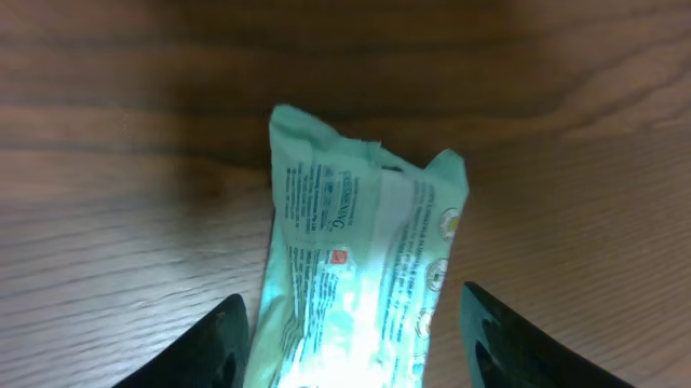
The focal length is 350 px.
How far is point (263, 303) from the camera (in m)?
0.14
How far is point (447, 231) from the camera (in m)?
0.13
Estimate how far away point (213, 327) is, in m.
0.08
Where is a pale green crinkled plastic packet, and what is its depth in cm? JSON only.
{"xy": [368, 209], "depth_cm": 12.2}
